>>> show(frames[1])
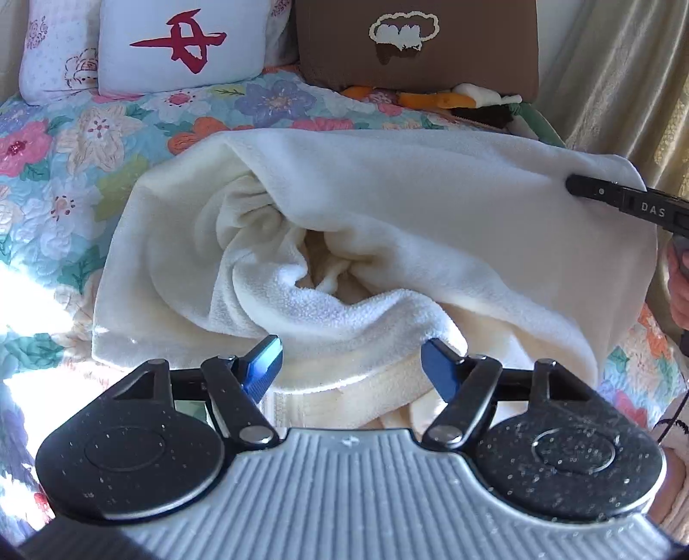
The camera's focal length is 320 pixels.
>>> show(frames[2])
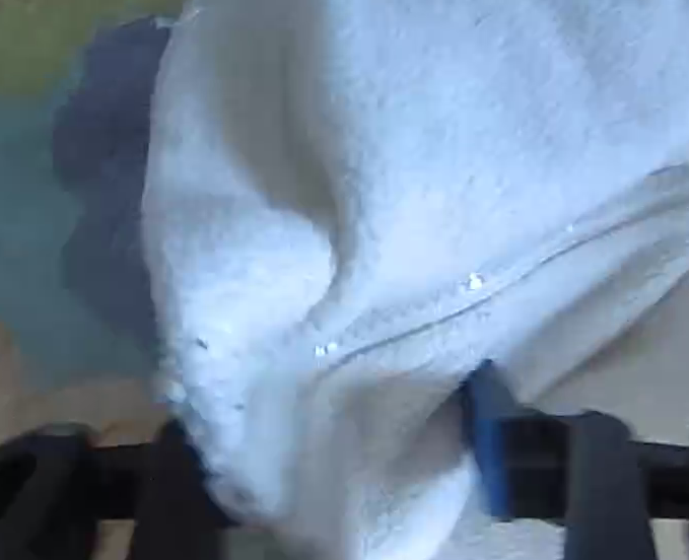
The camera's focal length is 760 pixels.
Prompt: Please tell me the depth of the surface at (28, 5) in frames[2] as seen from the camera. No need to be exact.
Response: 22 cm

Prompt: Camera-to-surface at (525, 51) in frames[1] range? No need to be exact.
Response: 61 cm

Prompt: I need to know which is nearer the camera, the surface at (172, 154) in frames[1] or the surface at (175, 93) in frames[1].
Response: The surface at (172, 154) in frames[1]

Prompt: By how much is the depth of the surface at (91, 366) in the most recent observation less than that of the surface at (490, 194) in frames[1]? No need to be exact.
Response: 3 cm

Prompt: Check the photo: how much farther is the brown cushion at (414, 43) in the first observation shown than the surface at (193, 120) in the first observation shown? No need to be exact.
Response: 11 cm

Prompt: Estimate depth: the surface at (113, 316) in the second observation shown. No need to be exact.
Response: 19 cm

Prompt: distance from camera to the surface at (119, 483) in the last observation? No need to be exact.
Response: 9 cm

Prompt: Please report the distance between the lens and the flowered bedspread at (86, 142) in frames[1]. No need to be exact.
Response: 34 cm

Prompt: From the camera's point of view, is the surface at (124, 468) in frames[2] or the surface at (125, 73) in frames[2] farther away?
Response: The surface at (125, 73) in frames[2]

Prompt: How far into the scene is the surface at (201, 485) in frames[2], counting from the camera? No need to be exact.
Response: 8 cm

